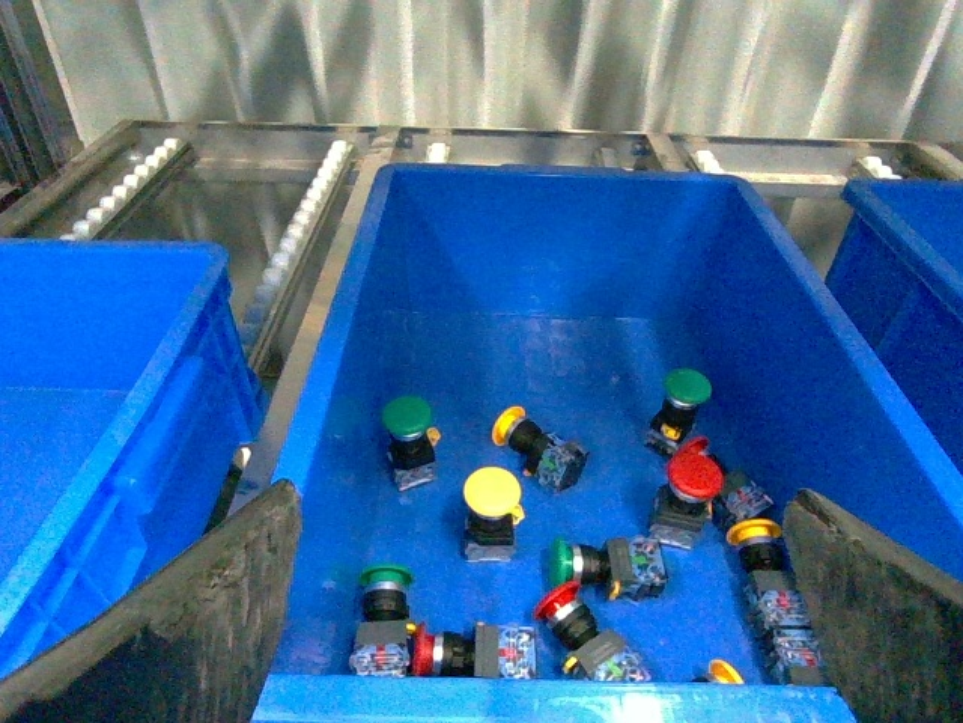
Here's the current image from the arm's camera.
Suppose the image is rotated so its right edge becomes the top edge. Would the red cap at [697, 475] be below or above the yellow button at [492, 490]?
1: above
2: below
1
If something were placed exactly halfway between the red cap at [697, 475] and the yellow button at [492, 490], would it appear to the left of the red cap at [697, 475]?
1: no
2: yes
2
